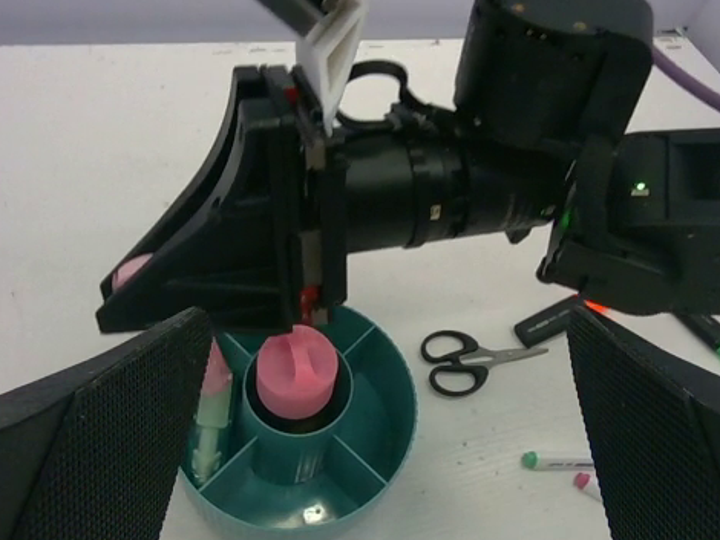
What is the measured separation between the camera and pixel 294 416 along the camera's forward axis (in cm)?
32.4

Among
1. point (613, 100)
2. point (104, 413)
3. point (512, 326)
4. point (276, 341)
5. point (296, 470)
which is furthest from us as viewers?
point (512, 326)

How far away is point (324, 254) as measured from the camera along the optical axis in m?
0.239

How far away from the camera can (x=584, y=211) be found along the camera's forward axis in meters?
0.235

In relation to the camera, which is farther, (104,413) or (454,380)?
(454,380)

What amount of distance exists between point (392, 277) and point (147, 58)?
371 millimetres

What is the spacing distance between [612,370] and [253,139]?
0.476 ft

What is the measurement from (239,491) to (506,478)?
19.7cm

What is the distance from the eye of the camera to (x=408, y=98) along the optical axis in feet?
0.852

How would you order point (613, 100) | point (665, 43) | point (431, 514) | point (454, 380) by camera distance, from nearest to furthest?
point (613, 100) < point (431, 514) < point (454, 380) < point (665, 43)

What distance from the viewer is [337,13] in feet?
0.671

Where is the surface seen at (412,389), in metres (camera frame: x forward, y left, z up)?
(0.379, -0.034, -0.075)

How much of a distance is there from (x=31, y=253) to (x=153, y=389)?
0.448 m

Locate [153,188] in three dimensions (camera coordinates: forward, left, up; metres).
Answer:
(0.560, 0.187, 0.074)

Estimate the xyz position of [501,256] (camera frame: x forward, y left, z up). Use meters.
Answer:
(0.576, -0.139, 0.013)

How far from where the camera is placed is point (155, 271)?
24.7 centimetres

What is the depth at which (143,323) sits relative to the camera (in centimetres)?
26.2

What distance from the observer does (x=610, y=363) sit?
0.377 feet

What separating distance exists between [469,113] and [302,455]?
21.9 centimetres

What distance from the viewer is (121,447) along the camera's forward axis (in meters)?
0.108

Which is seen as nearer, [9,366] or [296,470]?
[296,470]

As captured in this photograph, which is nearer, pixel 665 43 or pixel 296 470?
pixel 296 470
